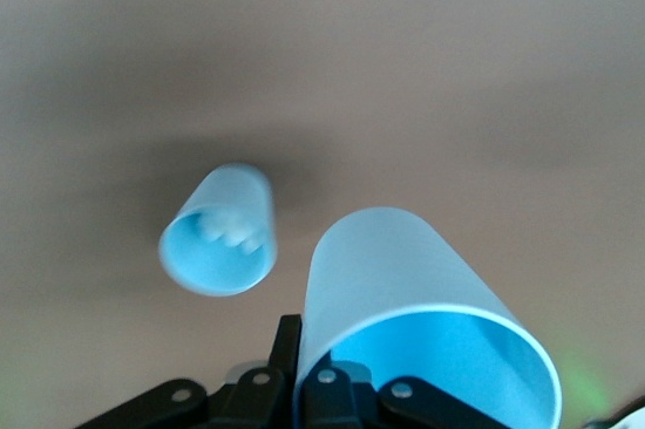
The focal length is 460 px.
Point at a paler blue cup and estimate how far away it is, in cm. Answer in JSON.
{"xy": [228, 249], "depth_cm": 34.1}
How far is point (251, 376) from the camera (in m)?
0.116
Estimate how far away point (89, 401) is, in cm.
51.3
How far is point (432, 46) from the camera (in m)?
0.343
